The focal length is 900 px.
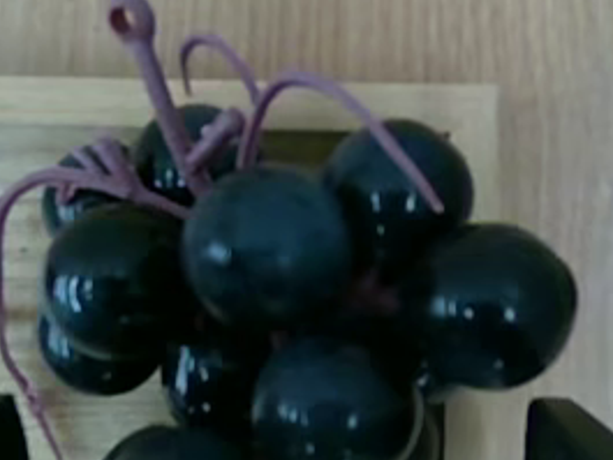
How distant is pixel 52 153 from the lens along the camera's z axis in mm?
168

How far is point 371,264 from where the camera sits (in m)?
0.113

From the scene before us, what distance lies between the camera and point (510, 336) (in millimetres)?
104

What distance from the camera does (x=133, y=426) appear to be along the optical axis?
17.1cm

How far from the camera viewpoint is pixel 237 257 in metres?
0.107

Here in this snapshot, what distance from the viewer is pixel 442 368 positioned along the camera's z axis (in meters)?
0.108

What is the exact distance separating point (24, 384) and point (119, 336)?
5.9 cm

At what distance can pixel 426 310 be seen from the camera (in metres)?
0.107

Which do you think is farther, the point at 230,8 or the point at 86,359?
the point at 230,8

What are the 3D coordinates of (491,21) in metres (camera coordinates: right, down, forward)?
(0.035, -0.039, 0.164)

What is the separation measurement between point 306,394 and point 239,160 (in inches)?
1.38

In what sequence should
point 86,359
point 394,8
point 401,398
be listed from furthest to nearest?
point 394,8 > point 86,359 > point 401,398

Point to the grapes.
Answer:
[267, 324]

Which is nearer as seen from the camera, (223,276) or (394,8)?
(223,276)

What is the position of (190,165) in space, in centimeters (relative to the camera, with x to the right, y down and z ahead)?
(-1.6, -0.9, 12.4)

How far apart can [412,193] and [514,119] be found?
0.204ft

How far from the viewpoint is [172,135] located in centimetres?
12.4

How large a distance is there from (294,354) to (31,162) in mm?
81
